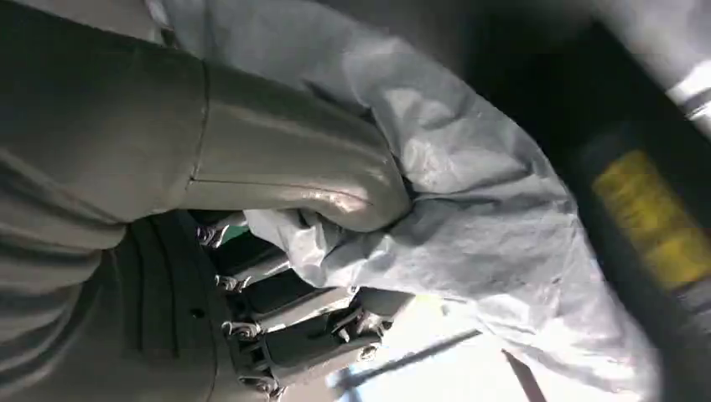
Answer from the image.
Prompt: Please tell me the depth of the spot at (669, 214) as seen from the camera. (Unit: centimetres)
Response: I'd estimate 26.2 centimetres.

Prompt: How far is the spot at (652, 219) from where the picture was taken? (Unit: centimetres)
Response: Its depth is about 26.7 centimetres.

Prompt: In this picture, how far from the camera is the spot at (675, 309)? (Unit: centimetres)
Response: 25.3 centimetres or so.

Prompt: How far is the spot at (675, 309) from the spot at (686, 244)? (Unit: centimetres)
Response: Close to 4.6 centimetres.

Prompt: Estimate how far from the lens the spot at (666, 345) is. (Unit: centimetres)
Response: The camera is 25.3 centimetres from the spot at (666, 345).

Prompt: Measure how far the spot at (669, 214) and the spot at (685, 200) are from each other. (Unit: centimetres)
Response: Somewhere around 1.4 centimetres.

Prompt: How far off is the spot at (686, 244) from whoever took this picture? (Unit: centimetres)
Response: 25.3 centimetres, roughly.

